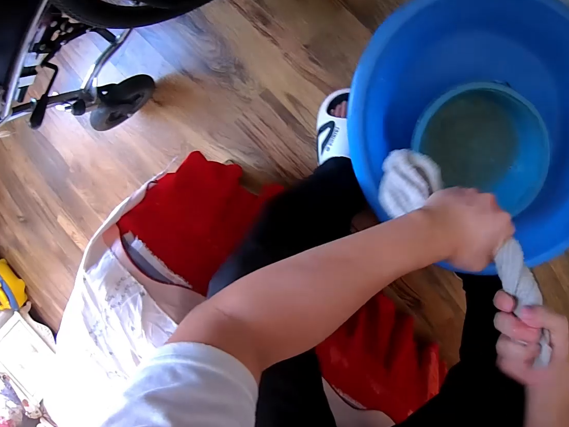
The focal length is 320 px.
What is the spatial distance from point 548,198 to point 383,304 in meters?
0.512

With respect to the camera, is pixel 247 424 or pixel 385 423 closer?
pixel 247 424

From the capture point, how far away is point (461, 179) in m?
0.591

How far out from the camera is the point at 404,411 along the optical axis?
567 mm

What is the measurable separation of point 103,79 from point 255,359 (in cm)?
92.0

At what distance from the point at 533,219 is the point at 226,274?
0.705 metres

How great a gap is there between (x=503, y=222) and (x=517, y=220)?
0.468 meters

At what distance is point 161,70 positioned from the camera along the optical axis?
0.726 m

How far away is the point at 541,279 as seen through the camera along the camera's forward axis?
0.723m

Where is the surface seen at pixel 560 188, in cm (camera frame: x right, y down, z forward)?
(63.0, -7.5, 52.1)

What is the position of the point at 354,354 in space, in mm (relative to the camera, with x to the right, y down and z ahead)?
(146, 300, 616)

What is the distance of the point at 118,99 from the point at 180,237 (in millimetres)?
384

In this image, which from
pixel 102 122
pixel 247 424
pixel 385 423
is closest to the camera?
pixel 247 424

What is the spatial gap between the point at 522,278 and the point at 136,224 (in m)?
0.490

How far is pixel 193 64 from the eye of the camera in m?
0.701

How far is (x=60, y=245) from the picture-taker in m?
1.184

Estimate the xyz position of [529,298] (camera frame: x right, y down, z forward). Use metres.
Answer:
(0.238, 0.079, 0.232)

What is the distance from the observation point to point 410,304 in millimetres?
833

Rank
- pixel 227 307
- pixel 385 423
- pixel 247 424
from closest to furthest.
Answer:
pixel 247 424, pixel 227 307, pixel 385 423

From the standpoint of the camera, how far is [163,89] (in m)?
0.756

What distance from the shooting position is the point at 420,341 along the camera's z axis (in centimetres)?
77.5

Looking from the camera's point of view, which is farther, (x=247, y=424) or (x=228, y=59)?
(x=228, y=59)

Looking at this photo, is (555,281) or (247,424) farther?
(555,281)
